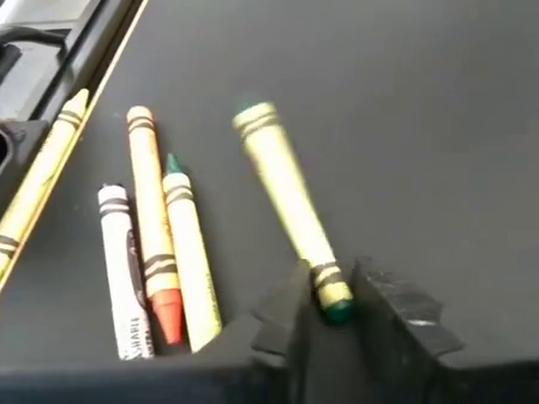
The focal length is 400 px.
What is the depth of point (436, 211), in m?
0.122
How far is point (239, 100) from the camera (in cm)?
15.9
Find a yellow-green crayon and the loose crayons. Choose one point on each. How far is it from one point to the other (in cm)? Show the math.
Yellow-green crayon: pixel (287, 210), depth ≈ 12.3 cm
Loose crayons: pixel (159, 264), depth ≈ 11.4 cm
Difference in the image plane ≈ 4.0 cm
Depth difference = 12.3 - 11.4 = 0.9 cm
Straight-line distance = √(difference in the image plane² + depth difference²) = √(4.0² + 0.9²) = 4.1 cm
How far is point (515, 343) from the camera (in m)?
0.100
